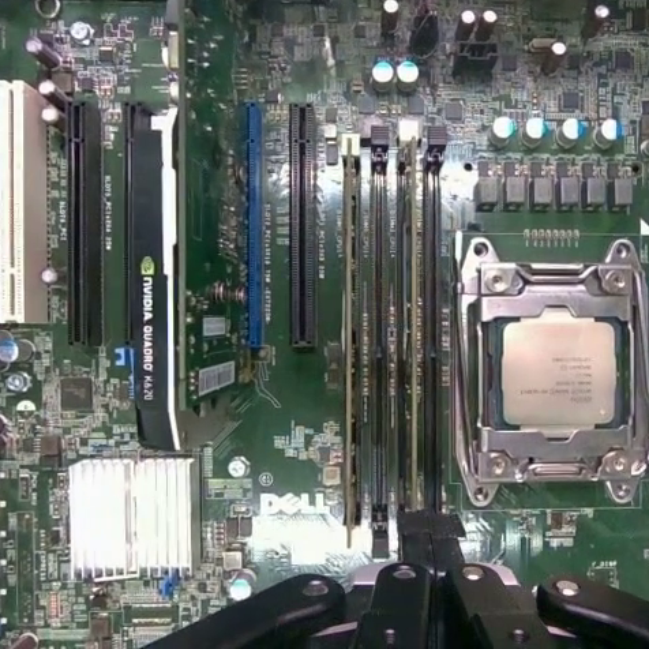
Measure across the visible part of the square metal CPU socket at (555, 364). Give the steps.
True size ~ 8.2 cm
Endpoints: (555, 265), (555, 480)
Apparent size = 480 - 265 = 215 px
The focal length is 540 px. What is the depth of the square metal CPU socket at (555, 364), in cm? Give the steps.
Depth = focal length * true size / apparent size = 540 * 8.2 / 215 = 20.6 cm
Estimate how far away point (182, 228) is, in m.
0.14
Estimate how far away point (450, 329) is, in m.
0.21
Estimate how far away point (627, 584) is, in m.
0.21
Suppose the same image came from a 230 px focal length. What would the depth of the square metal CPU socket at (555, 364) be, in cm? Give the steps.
Depth = focal length * true size / apparent size = 230 * 8.2 / 215 = 8.8 cm
